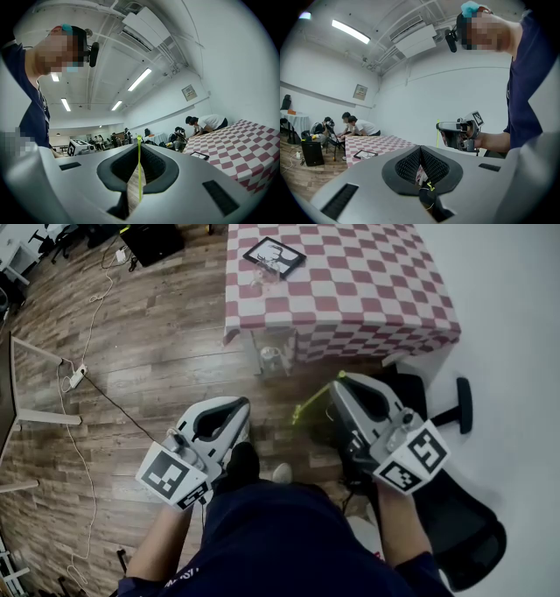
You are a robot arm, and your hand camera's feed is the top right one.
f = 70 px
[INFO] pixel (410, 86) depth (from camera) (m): 1.49
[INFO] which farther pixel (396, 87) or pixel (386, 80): pixel (386, 80)
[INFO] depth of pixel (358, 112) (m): 2.01
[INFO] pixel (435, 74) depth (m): 1.22
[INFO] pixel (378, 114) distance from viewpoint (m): 2.05
